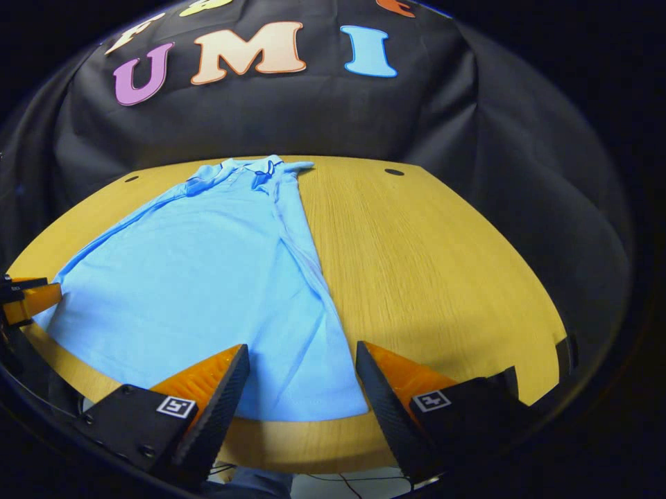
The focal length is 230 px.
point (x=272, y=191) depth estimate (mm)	378
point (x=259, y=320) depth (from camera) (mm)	170
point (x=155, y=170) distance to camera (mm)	561
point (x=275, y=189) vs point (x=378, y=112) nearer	point (x=275, y=189)
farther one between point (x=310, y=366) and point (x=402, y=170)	point (x=402, y=170)
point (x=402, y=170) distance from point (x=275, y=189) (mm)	412
